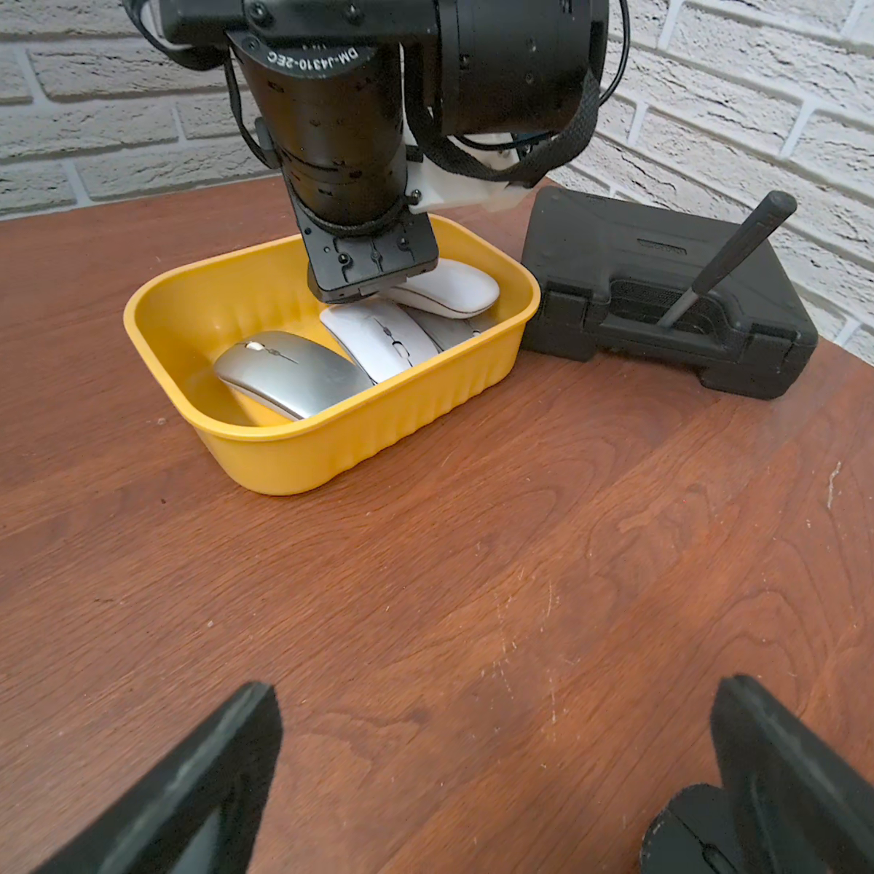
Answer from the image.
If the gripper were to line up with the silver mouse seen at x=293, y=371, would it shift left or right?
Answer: left
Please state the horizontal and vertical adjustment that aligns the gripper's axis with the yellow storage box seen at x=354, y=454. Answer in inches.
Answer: 3.4 in left and 2.1 in down
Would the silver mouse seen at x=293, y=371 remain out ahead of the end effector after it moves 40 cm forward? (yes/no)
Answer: no
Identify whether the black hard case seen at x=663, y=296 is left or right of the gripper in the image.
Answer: right
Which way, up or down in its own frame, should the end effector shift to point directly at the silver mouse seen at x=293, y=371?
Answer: down
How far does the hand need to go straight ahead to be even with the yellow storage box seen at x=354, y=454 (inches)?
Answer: 7.4 in
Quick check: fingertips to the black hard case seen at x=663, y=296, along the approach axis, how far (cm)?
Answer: 34.0 cm
